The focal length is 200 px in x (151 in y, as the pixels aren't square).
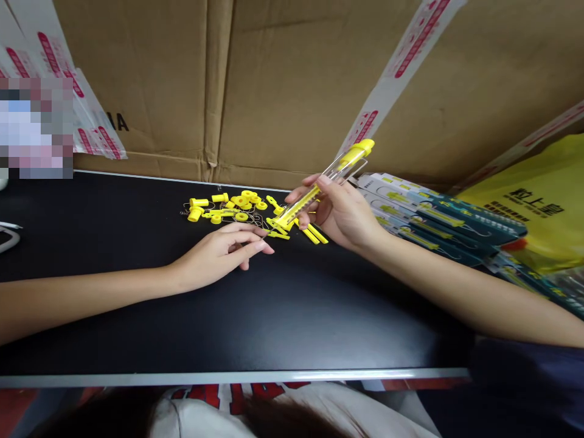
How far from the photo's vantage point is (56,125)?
240 millimetres

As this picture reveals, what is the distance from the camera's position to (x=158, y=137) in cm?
29.8

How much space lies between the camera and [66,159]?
255 millimetres

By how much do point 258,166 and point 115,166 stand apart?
0.286m

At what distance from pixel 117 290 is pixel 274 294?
0.195 metres

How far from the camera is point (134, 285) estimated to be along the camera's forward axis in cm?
15.0

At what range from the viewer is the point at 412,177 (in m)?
0.519

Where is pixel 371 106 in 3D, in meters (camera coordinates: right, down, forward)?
(0.112, -0.228, 0.362)

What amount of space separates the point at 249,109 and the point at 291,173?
0.568ft

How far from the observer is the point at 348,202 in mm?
244

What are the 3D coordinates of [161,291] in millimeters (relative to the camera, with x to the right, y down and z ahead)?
(-125, 94, 163)

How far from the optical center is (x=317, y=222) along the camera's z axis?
293 mm

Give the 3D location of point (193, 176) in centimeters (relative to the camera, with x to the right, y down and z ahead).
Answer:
(-20.2, -12.0, 37.8)

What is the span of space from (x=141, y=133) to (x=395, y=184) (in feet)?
1.491

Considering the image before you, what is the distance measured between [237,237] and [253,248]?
0.087 feet

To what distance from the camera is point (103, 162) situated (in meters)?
0.303

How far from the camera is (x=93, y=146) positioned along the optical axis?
0.890 feet
